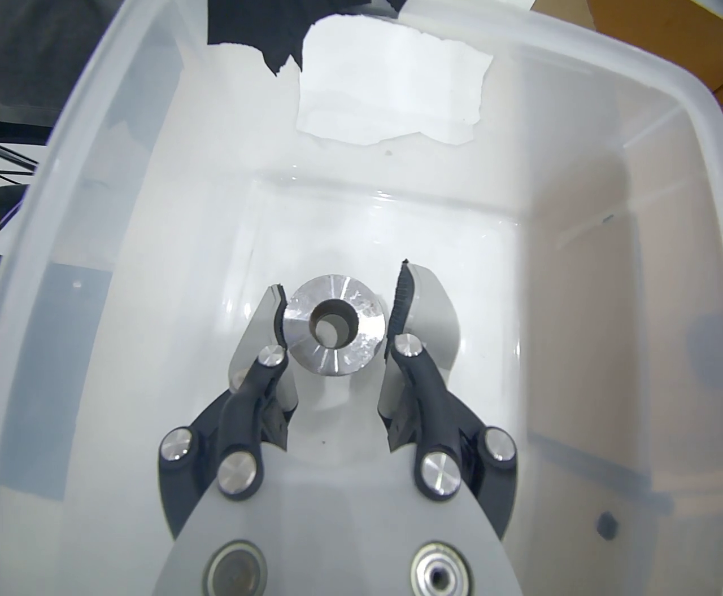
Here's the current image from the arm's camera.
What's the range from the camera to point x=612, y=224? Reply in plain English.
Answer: 4.3 inches, roughly.
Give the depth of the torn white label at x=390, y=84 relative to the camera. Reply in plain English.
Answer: Approximately 4.0 inches.
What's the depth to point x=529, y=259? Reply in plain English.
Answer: Maybe 6.2 inches.
